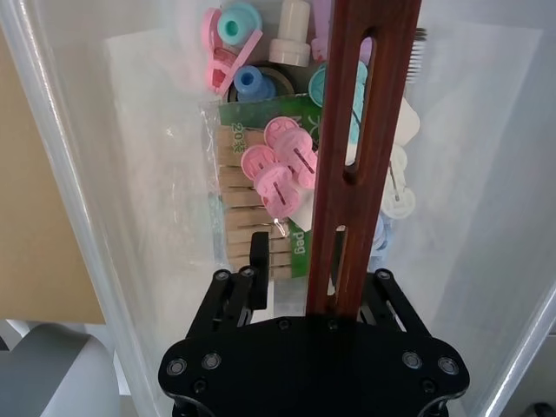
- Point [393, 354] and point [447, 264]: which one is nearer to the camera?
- Point [393, 354].
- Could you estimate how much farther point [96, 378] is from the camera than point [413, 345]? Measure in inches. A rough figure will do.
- 15 inches.
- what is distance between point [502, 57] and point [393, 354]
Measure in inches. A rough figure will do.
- 8 inches.
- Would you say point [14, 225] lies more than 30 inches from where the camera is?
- No.
